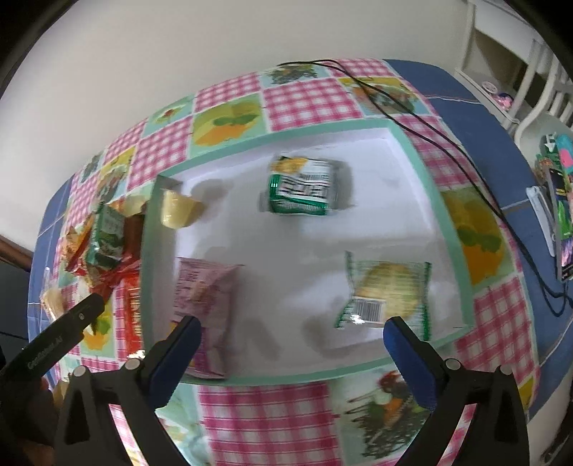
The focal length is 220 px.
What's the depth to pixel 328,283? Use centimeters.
18.2
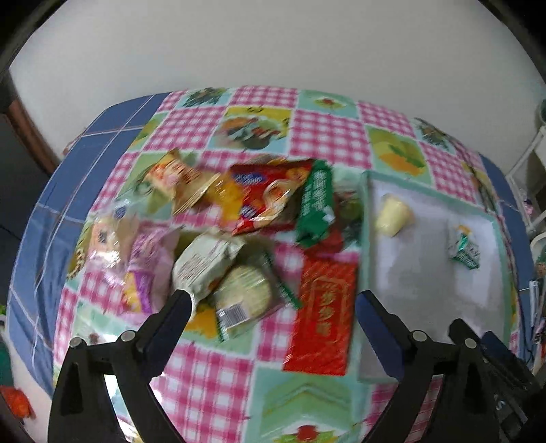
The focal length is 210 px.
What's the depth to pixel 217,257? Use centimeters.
17.4
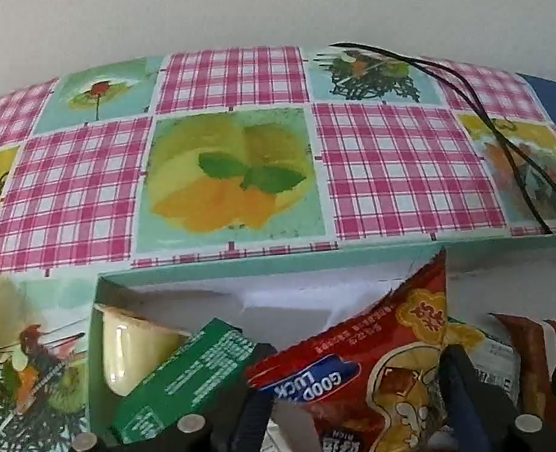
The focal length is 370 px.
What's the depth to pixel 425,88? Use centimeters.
30.1
